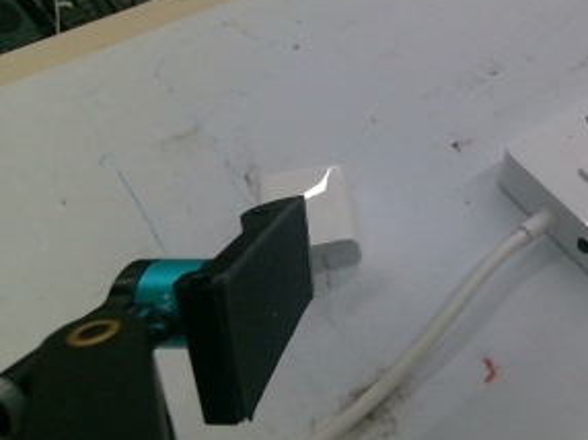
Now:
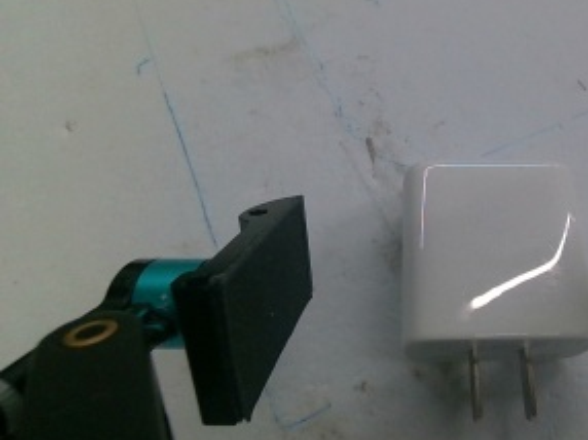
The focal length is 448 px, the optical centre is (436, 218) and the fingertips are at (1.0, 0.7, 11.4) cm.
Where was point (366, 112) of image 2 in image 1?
[244, 160]
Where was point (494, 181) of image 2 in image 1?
[302, 180]
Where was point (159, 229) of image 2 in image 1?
[129, 249]
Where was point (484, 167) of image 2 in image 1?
[296, 174]
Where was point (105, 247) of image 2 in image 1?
[97, 270]
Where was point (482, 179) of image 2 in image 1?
[295, 180]
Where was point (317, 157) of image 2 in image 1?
[216, 190]
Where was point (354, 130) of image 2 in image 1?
[237, 172]
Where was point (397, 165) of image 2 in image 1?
[264, 186]
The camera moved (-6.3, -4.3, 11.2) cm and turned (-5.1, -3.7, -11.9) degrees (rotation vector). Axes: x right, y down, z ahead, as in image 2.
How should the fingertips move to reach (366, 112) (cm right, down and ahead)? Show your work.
Match in image 1: (244, 160)
Lens distortion: small
With the camera's turn undone = (244, 160) rotated by (5.1, 3.7, 11.9) degrees = (294, 86)
Disparity in x = 294 − 366 = -72 px
Pixels from centre = 294 − 436 = -142 px
Depth = (focal length × move right − pixels from centre × move ahead) / disparity = (448 × (-6.3) − (-142) × 11.2) / (-72) = (-2822.4 − (-1590.4)) / (-72) = -1232 / (-72) = 17.1 cm
Right of the camera = (x − centre x) × depth / focal length = (366 − 436) × 17.1 / 448 = -2.7 cm
Down from the camera = (y − centre y) × depth / focal length = (112 − 218) × 17.1 / 448 = -4.0 cm
From the fingertips = (right, down, depth) − fingertips = (-2.7, -4.0, 17.1) − (1.0, 0.7, 11.4) = (-3.7, -4.7, 5.7) cm
Would closing now pinch that exact spot? no
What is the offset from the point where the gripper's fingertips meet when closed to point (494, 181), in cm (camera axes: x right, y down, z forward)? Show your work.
Match in image 1: (302, 180)
Lens distortion: small
With the camera's turn undone = (302, 180) rotated by (5.1, 3.7, 11.9) degrees = (346, 117)
Disparity in x = 346 − 494 = -148 px
Pixels from centre = 346 − 436 = -90 px
Depth = (focal length × move right − pixels from centre × move ahead) / disparity = (448 × (-6.3) − (-90) × 11.2) / (-148) = (-2822.4 − (-1008)) / (-148) = -1814.4 / (-148) = 12.3 cm
Right of the camera = (x − centre x) × depth / focal length = (494 − 436) × 12.3 / 448 = 1.6 cm
Down from the camera = (y − centre y) × depth / focal length = (181 − 218) × 12.3 / 448 = -1.0 cm
From the fingertips = (right, down, depth) − fingertips = (1.6, -1.0, 12.3) − (1.0, 0.7, 11.4) = (0.6, -1.7, 0.9) cm
Would closing now pinch that exact spot? maybe
